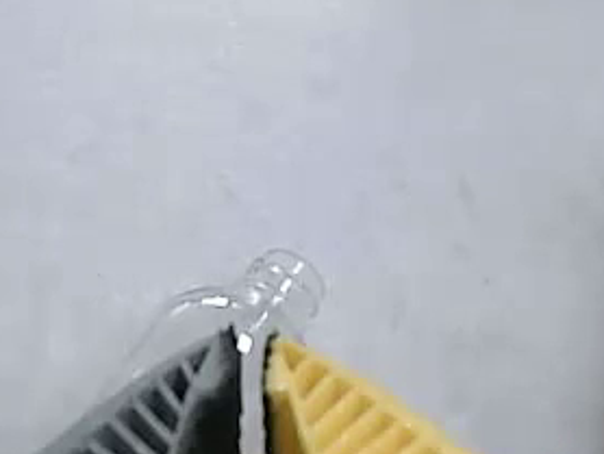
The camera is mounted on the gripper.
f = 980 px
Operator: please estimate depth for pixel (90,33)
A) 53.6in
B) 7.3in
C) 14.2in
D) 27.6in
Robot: C)
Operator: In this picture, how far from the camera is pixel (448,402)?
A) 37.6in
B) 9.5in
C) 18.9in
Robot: B)
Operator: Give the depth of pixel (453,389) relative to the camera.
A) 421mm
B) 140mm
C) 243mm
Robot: C)
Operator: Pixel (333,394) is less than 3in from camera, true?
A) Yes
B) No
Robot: B)
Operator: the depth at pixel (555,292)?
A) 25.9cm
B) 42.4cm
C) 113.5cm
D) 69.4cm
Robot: A)
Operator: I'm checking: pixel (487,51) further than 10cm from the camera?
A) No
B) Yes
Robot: B)
